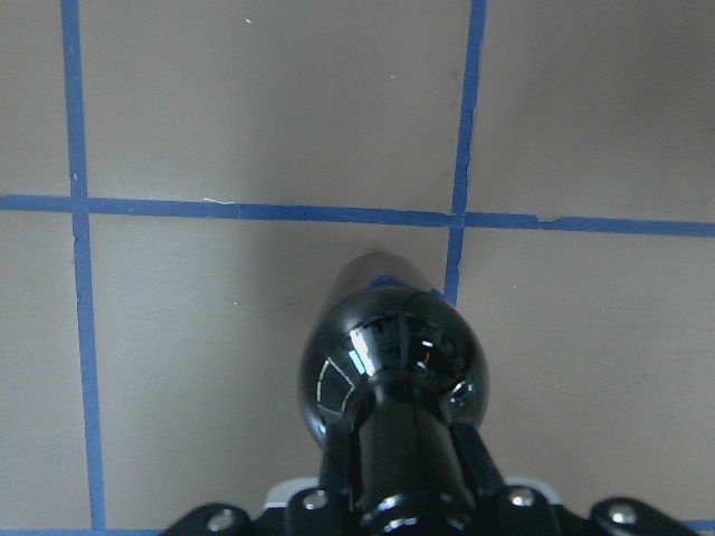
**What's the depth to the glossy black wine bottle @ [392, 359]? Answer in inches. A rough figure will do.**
~7 in

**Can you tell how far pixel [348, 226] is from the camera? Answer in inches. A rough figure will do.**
~13 in

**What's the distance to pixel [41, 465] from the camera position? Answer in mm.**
~359 mm

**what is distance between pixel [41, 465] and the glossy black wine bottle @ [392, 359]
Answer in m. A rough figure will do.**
~0.31 m

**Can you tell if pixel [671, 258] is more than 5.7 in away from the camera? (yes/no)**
yes

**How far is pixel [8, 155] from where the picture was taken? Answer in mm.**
~314 mm

